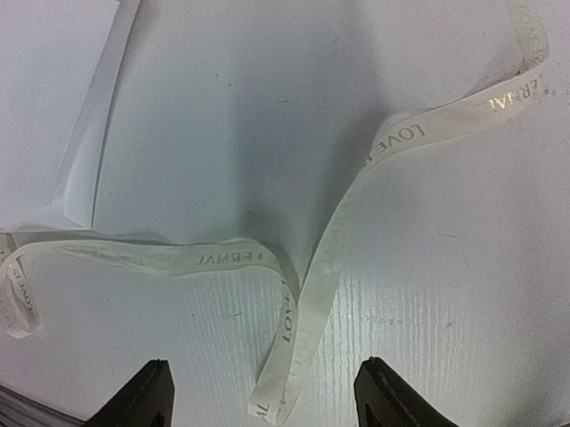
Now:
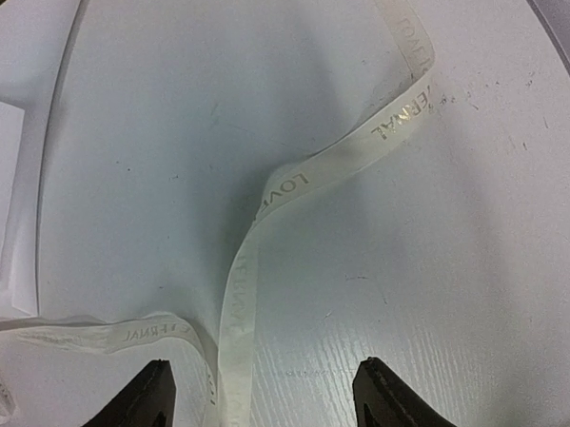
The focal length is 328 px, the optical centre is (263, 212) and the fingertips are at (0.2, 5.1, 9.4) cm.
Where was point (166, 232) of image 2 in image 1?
[265, 156]
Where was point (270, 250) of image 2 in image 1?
[376, 193]
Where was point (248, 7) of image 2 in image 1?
out of view
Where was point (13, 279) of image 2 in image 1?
[70, 186]
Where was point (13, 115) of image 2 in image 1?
[108, 5]
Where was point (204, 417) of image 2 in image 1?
[269, 354]
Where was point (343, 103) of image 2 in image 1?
[461, 67]
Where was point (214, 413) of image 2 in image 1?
[284, 349]
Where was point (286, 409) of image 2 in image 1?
[353, 353]
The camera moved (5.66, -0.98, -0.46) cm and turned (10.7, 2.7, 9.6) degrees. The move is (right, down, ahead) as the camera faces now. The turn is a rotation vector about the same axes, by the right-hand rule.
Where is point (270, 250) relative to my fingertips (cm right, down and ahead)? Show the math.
Same point in image 1: (376, 193)
Lens distortion: small
With the camera's turn undone = (376, 193) rotated by (-10.7, -2.7, -9.6) degrees = (360, 237)
Disparity in x = 360 - 270 = 90 px
Pixels from centre = 360 - 263 = 97 px
Depth = (focal length × move right - pixels from centre × move ahead) / disparity = (328 × 5.66 - 97 × (-0.46)) / 90 = (1856.48 - (-44.62)) / 90 = 1901.1 / 90 = 21.1 cm
Right of the camera = (x - centre x) × depth / focal length = (270 - 263) × 21.1 / 328 = 0.5 cm
Down from the camera = (y - centre y) × depth / focal length = (250 - 212) × 21.1 / 328 = 2.4 cm
Offset = (right, down, depth) - fingertips = (0.5, 2.4, 21.1) - (0.2, 5.1, 9.4) = (0.3, -2.7, 11.7) cm
If I closed now, would that point be between the fingertips? no
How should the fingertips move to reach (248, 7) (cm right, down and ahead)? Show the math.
Same point in image 1: out of view, so can't triangulate
Estimated depth ≈ 22.4 cm
Right of the camera ≈ -1.1 cm
Down from the camera ≈ -16.2 cm
Offset = (right, down, depth) - fingertips = (-1.1, -16.2, 22.4) - (0.2, 5.1, 9.4) = (-1.3, -21.3, 13.0) cm
If I closed now, would that point be between the fingertips? no
